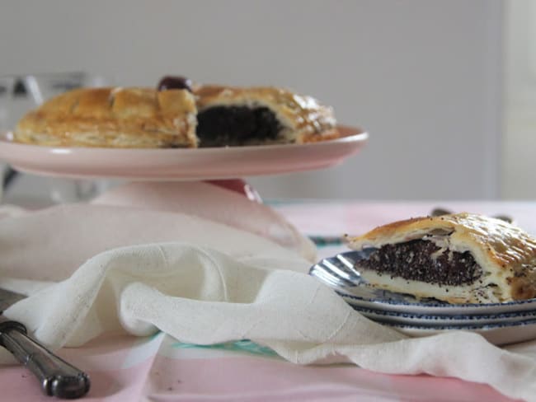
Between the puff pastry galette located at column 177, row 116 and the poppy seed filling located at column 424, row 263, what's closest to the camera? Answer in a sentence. Of the poppy seed filling located at column 424, row 263 and the puff pastry galette located at column 177, row 116, the one nearer the lens is the poppy seed filling.
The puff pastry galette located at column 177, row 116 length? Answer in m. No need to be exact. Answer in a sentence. The true length of the puff pastry galette located at column 177, row 116, not its pixel size, is 0.24 m.
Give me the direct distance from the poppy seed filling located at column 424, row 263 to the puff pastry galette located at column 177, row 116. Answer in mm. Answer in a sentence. The segment joining the poppy seed filling located at column 424, row 263 and the puff pastry galette located at column 177, row 116 has a length of 288 mm.
